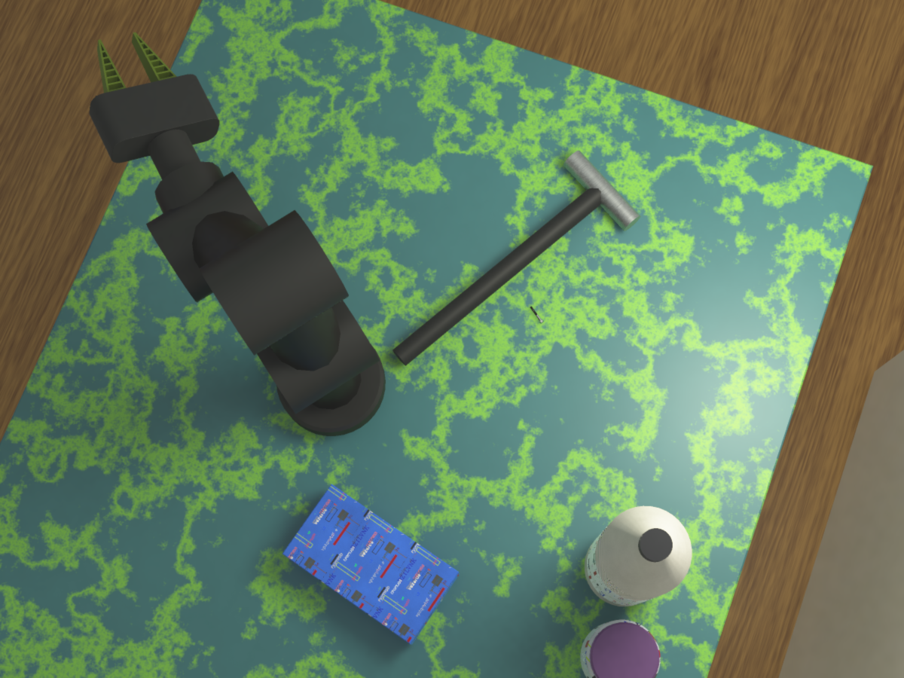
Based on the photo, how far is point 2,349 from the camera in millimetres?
2501

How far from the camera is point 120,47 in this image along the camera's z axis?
263.7cm

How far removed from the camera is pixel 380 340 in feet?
5.281

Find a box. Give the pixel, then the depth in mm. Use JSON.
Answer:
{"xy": [371, 563], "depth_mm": 1507}

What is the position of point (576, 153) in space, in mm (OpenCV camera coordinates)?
(150, -224, 1631)

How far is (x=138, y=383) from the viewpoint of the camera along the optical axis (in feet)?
5.265

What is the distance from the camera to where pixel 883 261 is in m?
2.498

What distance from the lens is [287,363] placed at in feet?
4.482

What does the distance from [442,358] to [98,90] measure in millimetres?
1318

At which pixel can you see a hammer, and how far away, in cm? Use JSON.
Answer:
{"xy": [525, 253], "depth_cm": 160.4}

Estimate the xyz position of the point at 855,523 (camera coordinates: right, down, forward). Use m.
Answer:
(0.650, 0.297, 2.178)

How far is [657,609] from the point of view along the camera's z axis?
1529mm

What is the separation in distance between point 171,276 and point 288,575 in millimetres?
387

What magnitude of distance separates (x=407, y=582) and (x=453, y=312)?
31.9 cm

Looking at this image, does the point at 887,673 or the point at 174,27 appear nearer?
the point at 887,673

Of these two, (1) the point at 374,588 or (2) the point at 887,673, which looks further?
(2) the point at 887,673

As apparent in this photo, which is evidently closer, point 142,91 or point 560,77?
point 142,91

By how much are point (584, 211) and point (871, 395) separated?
3.337 feet

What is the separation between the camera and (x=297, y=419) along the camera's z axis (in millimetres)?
1556
